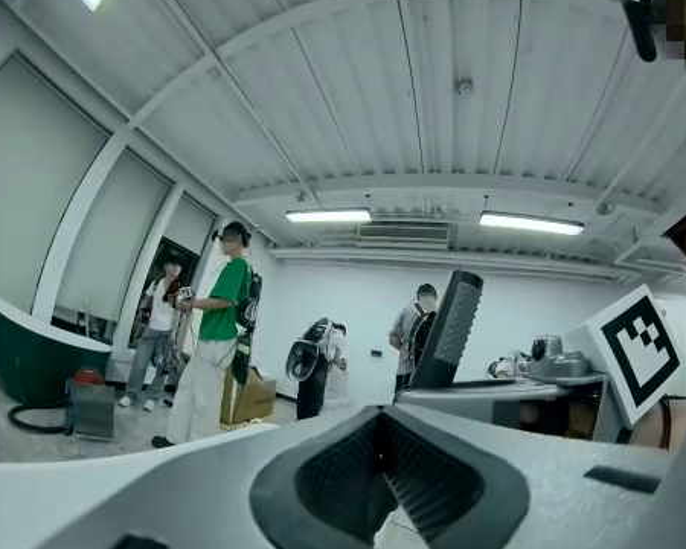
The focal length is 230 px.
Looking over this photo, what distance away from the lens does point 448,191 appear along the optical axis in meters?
2.185

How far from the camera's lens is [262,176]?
295.3 centimetres

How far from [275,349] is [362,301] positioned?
6.095ft

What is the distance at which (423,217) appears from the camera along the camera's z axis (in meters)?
2.860

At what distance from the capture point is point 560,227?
1835 mm

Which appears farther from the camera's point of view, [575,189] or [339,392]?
[339,392]

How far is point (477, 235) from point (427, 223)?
0.888 meters

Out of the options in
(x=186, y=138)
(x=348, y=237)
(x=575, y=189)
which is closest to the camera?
(x=575, y=189)

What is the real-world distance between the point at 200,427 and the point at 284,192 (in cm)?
268.0

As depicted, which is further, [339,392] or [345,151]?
[339,392]

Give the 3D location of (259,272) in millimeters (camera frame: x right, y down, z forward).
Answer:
(-1561, -53, 4282)

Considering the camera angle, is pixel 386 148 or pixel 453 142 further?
pixel 386 148

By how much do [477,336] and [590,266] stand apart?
2075mm

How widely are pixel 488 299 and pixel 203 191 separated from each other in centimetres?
457.1

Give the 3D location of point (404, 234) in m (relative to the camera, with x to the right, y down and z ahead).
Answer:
(0.858, -0.579, 3.142)

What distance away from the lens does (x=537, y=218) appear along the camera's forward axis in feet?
6.262

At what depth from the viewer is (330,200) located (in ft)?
10.498

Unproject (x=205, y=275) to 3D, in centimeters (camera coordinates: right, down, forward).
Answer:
(-204.9, -1.2, 323.5)

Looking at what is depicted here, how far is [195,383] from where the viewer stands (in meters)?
1.389

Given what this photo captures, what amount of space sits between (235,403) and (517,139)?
149.52 inches

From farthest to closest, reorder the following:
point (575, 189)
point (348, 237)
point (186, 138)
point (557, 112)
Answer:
point (348, 237)
point (186, 138)
point (575, 189)
point (557, 112)

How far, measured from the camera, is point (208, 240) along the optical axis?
11.229ft

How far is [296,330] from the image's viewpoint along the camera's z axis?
4085 millimetres
